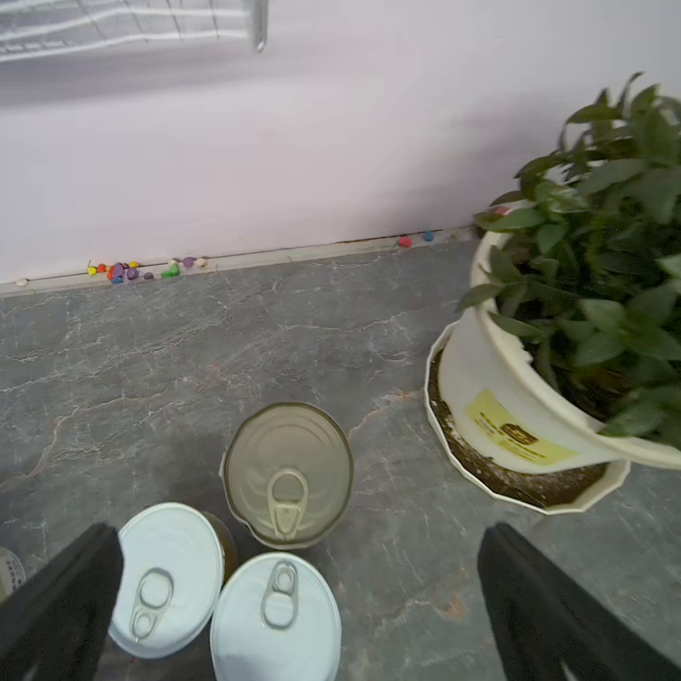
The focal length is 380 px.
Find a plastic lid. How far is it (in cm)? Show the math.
Pixel: (276, 630)
Edges: (214, 616), (339, 616)
Apparent size = 339 - 214 = 125 px
Real size ~ 7.3 cm
Depth = focal length * real size / apparent size = 380 * 7.3 / 125 = 22.2 cm
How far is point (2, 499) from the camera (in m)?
0.309
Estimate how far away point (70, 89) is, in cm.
25.9
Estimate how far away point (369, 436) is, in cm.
32.7
